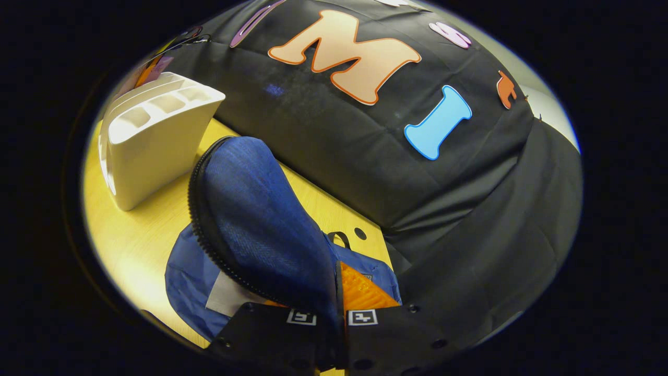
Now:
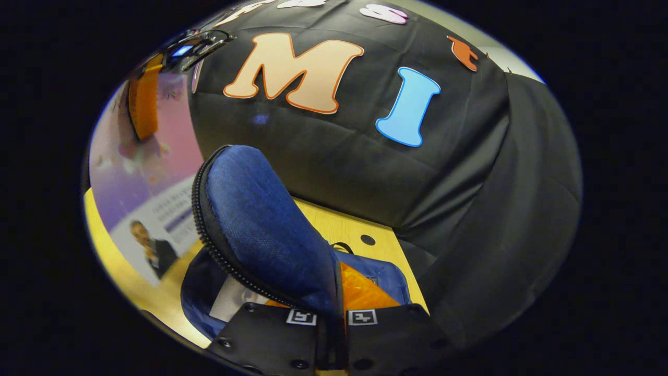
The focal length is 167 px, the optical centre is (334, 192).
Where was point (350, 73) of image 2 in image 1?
[400, 74]
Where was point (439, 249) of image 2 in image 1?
[415, 257]
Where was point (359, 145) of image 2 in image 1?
[382, 143]
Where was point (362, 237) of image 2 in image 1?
[355, 230]
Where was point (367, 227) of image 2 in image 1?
[360, 221]
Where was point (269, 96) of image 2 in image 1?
[314, 69]
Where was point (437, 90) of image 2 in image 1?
[468, 115]
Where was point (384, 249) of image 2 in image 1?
[373, 246]
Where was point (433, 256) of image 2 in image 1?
[408, 262]
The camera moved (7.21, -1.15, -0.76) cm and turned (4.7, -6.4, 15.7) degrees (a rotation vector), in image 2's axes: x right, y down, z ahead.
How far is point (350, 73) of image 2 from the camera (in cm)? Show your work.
Same point in image 1: (400, 74)
Lens distortion: too large to triangulate
Depth: about 34.4 cm
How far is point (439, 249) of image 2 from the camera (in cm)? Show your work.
Same point in image 1: (415, 257)
Lens distortion: too large to triangulate
Depth: about 60.2 cm
